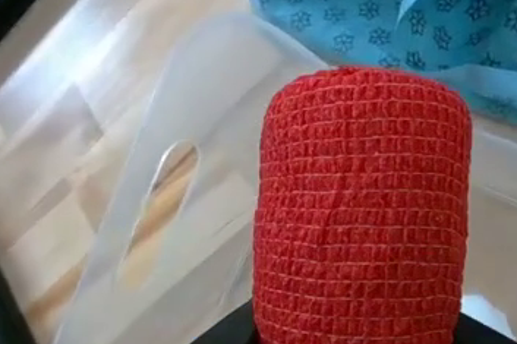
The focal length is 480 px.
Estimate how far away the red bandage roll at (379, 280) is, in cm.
8.4
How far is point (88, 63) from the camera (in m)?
0.25
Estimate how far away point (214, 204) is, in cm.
22.3
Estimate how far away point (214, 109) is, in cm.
22.5
